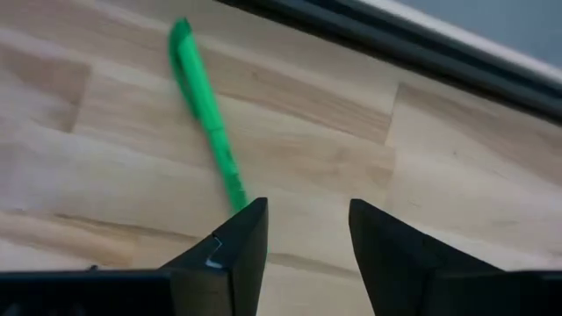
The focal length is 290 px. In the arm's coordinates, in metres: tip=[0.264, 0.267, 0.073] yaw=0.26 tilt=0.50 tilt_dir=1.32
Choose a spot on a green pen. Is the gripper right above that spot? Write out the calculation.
Green pen: at (188, 67)
Where the gripper would land: (269, 200)
Error right in the picture ~ -0.051 m
Error up in the picture ~ 0.081 m
Picture right, in the arm's axes = (cos(yaw), sin(yaw)) = (cos(0.26), sin(0.26)) = (0.966, 0.257)
Picture up, in the arm's axes = (-sin(yaw), cos(yaw)) = (-0.257, 0.966)
Move = error right * picture right + error up * picture up = -0.051 * (0.966, 0.257) + 0.081 * (-0.257, 0.966) = (-0.070, 0.065) m
New position = tip + move = (0.264, 0.267) + (-0.070, 0.065) = (0.194, 0.332) m
Distance to move = sqrt((-0.070)**2 + 0.065**2) = 0.096 m
Lined up (within 0.02 m)? 0.096 >= 0.02, so no
